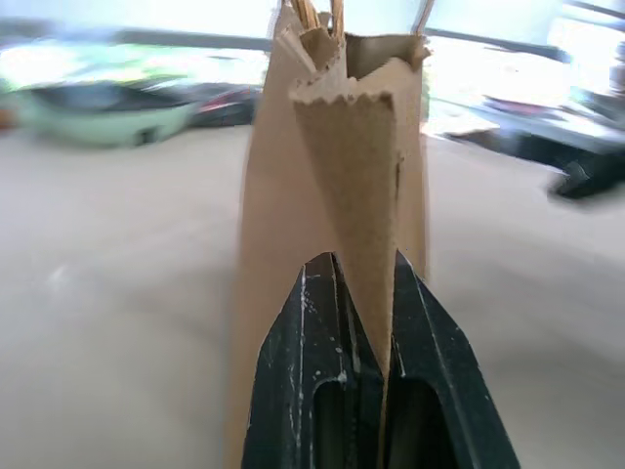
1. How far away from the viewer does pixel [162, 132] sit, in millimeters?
About 489 millimeters
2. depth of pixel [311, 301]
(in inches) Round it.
About 3 inches
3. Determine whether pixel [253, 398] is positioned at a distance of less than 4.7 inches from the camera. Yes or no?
Yes
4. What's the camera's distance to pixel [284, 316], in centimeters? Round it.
About 7 centimeters
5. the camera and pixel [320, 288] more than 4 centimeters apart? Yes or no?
Yes
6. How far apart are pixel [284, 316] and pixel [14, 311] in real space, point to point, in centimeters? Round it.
About 22 centimeters
